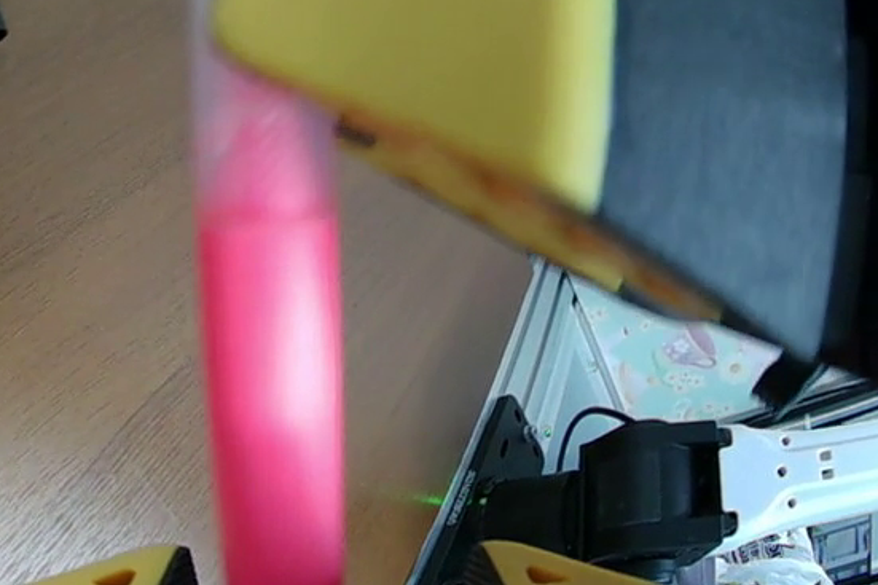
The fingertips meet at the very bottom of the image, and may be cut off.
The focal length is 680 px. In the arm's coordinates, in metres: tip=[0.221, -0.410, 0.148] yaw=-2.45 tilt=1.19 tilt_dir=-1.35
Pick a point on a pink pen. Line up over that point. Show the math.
Pink pen: pixel (260, 142)
Where the gripper would land: (4, 534)
Offset right in the picture ≈ -0.043 m, ignoring height (the point only appears right of the landing spot because of the viewpoint)
Offset up in the picture ≈ 0.039 m
Picture right, in the arm's axes = (cos(yaw), sin(yaw)) = (cos(-2.45), sin(-2.45)) = (-0.770, -0.638)
Picture up, in the arm's axes = (-sin(yaw), cos(yaw)) = (0.638, -0.770)
Move = offset right · picture right + offset up · picture up = -0.043 · (-0.770, -0.638) + 0.039 · (0.638, -0.770) = (0.058, -0.003) m
Target = tip + move = (0.221, -0.410) + (0.058, -0.003) = (0.279, -0.413) m
Length of the move = √(0.058² + (-0.003)²) = 0.058 m
Lined up to begin with (within 0.02 m)? 0.058 ≥ 0.02, so no
